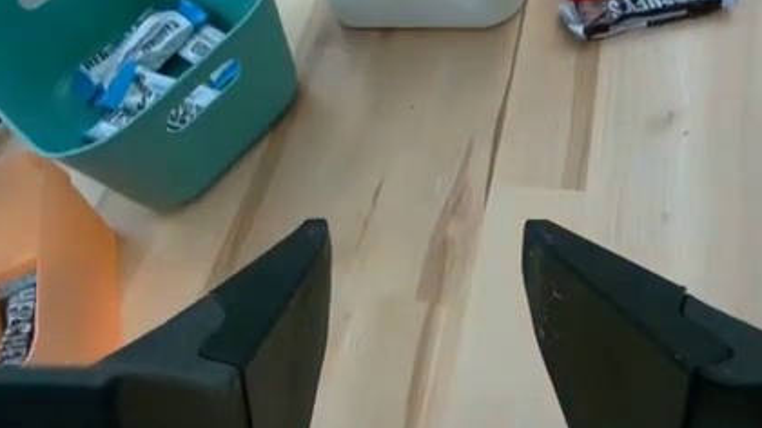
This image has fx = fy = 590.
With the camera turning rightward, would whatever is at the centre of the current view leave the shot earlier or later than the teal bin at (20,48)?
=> Later.
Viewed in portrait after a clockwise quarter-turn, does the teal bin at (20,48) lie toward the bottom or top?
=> Top.
